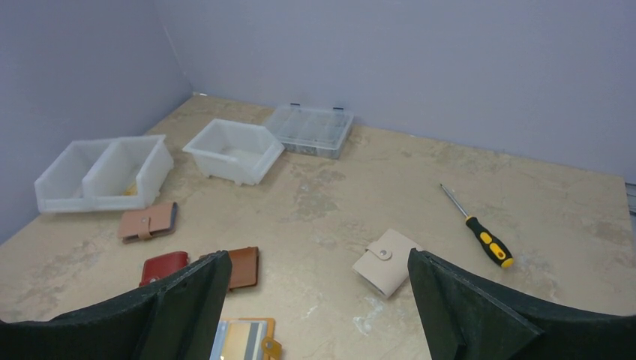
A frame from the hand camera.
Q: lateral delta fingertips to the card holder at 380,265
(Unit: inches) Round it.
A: 4 inches to the right
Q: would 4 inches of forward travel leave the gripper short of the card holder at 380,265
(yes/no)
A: yes
